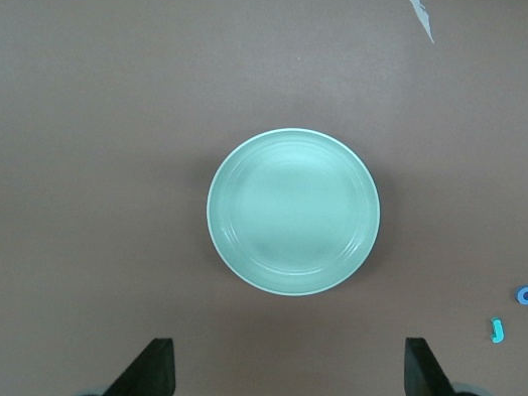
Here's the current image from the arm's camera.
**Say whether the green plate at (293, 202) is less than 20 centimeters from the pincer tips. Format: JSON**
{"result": false}

